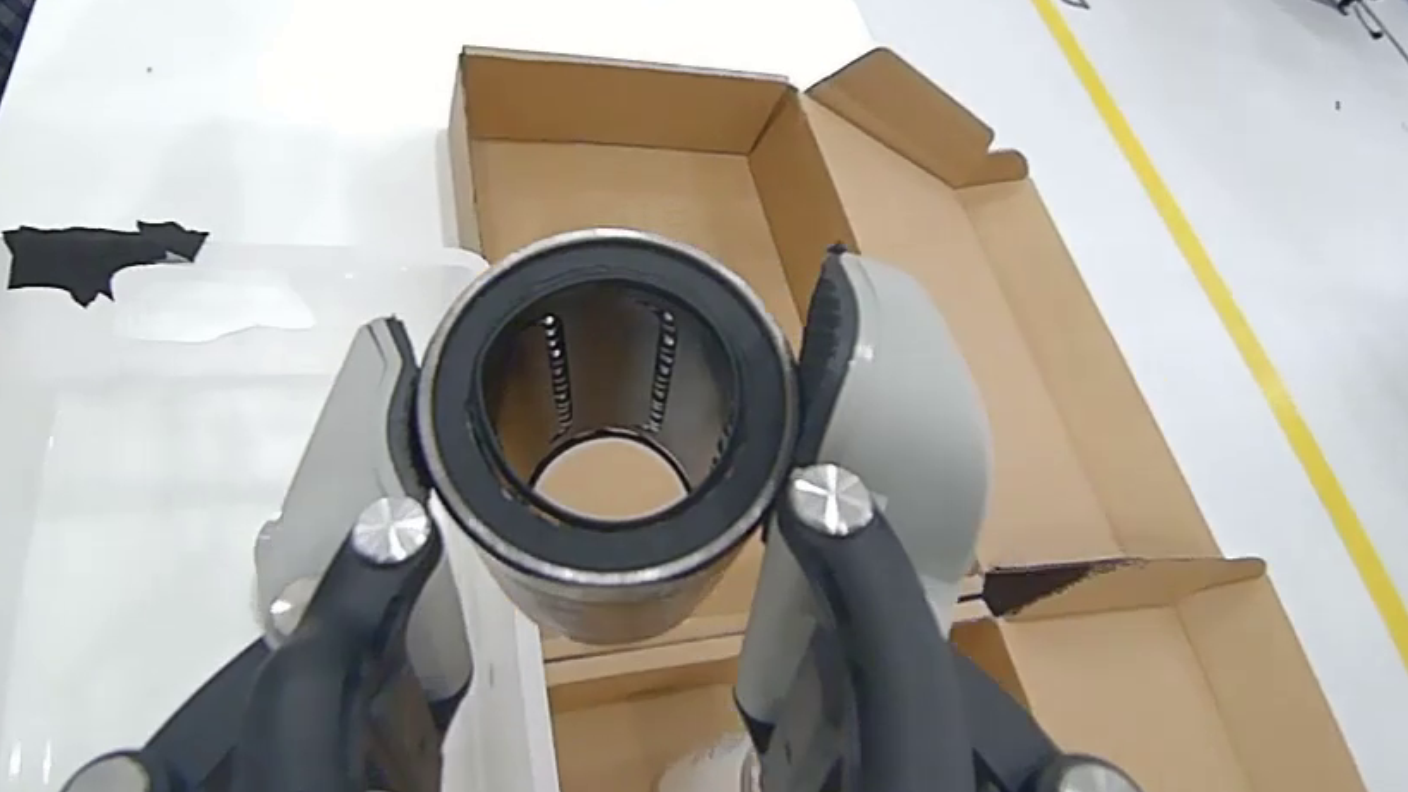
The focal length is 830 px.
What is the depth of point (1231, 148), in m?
2.081
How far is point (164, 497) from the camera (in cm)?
35.0
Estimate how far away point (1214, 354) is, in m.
1.605
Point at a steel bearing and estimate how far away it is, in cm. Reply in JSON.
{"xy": [600, 545], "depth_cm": 10.2}
